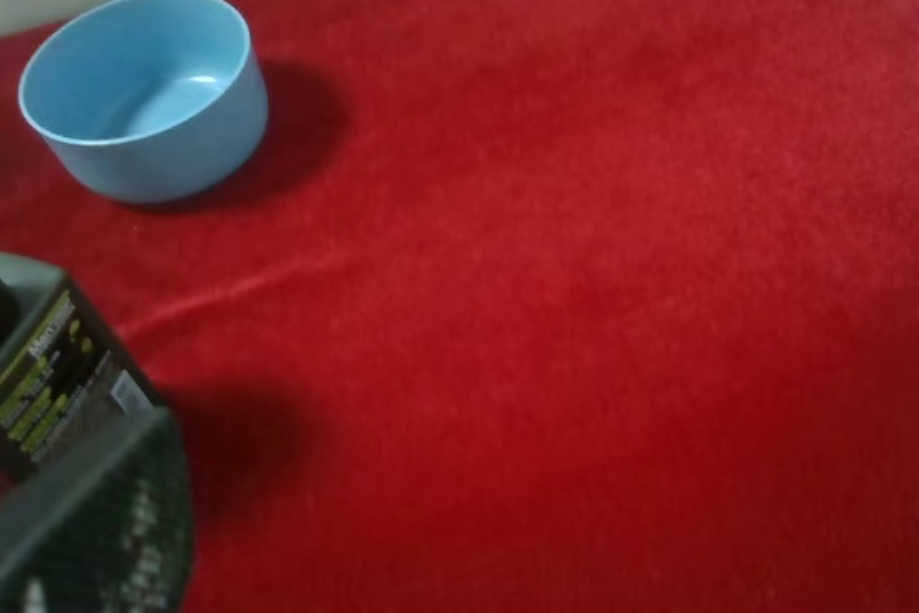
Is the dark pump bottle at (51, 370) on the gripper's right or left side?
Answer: left
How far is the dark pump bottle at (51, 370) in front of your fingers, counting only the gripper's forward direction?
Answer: about 212 mm
